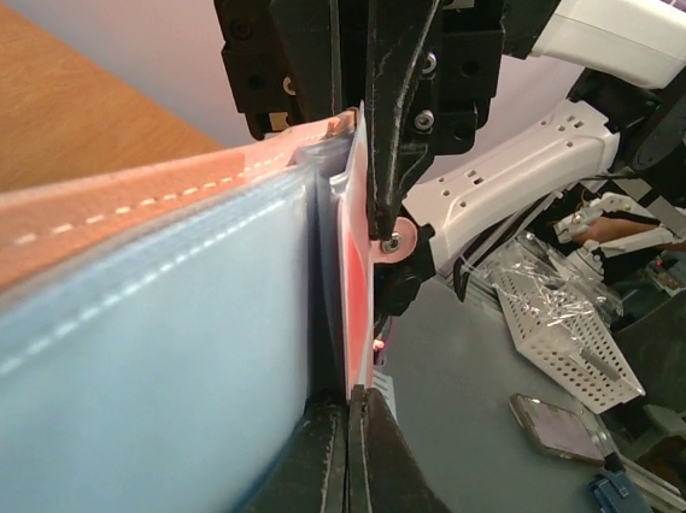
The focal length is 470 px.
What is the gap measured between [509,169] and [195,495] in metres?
0.394

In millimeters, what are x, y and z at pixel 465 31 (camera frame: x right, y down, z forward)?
(44, -80, 166)

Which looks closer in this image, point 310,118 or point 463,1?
point 310,118

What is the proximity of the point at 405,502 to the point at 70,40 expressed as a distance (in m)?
0.732

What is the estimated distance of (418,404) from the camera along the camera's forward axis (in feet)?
1.626

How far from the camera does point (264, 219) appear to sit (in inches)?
2.86

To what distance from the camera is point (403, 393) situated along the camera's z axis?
49.2 cm

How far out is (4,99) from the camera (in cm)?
44.1

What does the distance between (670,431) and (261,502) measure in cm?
179.4

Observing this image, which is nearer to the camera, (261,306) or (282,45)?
(261,306)

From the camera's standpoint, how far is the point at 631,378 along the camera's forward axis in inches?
29.08

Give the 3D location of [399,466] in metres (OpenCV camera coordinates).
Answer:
(0.008, 0.029, 0.065)

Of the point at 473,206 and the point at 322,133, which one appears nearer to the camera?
the point at 322,133

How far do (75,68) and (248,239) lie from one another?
0.625m

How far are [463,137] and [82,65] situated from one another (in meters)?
0.571

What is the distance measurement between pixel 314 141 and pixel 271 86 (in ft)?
0.318

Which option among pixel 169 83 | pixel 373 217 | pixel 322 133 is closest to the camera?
pixel 322 133

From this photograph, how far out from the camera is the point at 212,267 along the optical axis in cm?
6.3

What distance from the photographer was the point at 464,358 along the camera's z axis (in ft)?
2.074

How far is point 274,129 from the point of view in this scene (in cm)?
19.6

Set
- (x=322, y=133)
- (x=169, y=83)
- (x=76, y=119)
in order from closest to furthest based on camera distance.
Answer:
(x=322, y=133) → (x=76, y=119) → (x=169, y=83)

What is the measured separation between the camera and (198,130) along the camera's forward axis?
2.186 ft

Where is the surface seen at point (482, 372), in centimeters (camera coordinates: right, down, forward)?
(18.7, 15.5, 63.2)
